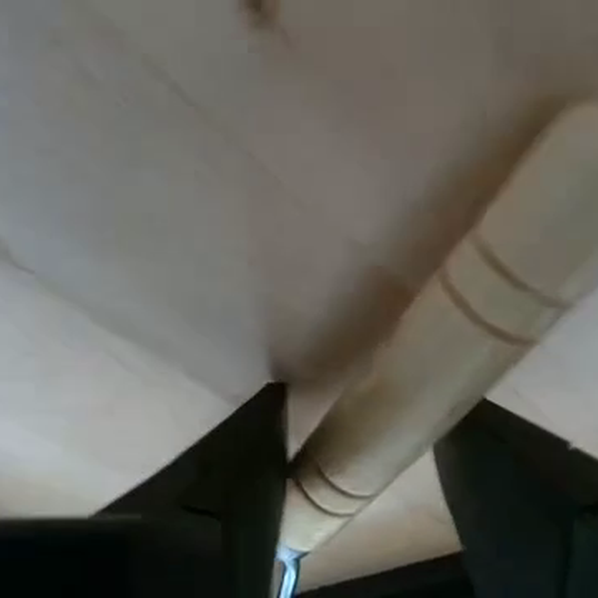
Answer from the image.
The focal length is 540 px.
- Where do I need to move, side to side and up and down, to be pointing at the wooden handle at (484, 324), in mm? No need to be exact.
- right 13mm, up 29mm
